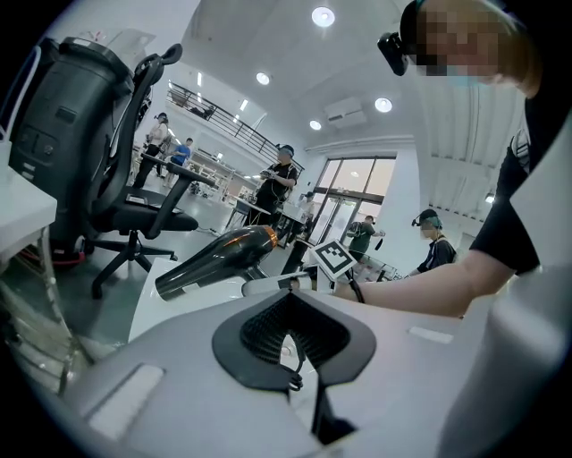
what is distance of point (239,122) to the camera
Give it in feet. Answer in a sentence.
It's about 14.9 feet away.
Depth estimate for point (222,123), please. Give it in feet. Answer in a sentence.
I'd estimate 13.9 feet.
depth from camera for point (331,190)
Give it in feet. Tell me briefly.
Looks like 17.8 feet.
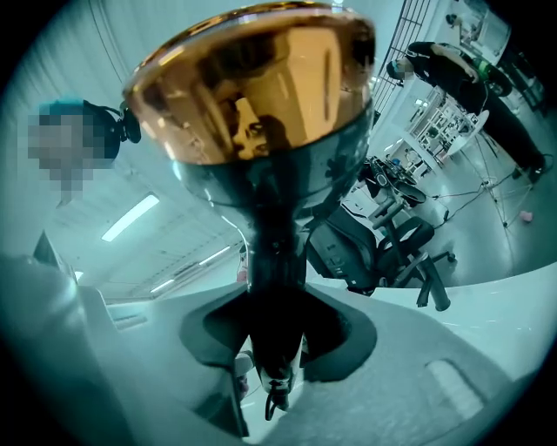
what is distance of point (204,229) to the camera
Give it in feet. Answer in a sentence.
It's about 10.1 feet away.
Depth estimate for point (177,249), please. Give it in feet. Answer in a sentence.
I'd estimate 9.8 feet.
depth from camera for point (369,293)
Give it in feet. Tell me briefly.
Looks like 3.4 feet.
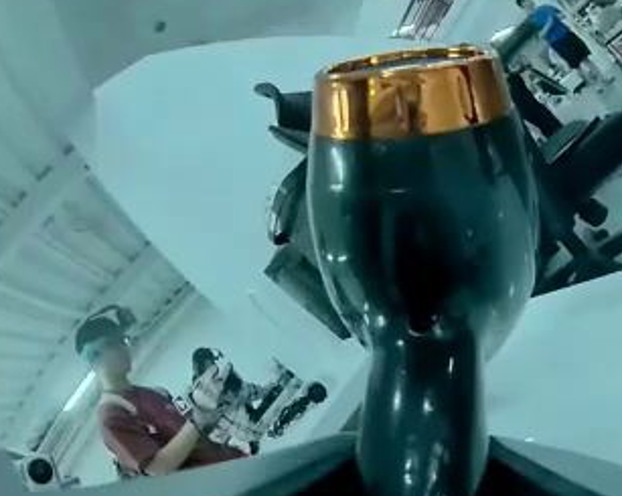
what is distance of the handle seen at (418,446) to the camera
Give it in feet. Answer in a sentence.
It's about 0.2 feet away.
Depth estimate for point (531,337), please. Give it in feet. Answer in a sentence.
I'd estimate 0.6 feet.
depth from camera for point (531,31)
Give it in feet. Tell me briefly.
Looks like 1.2 feet.
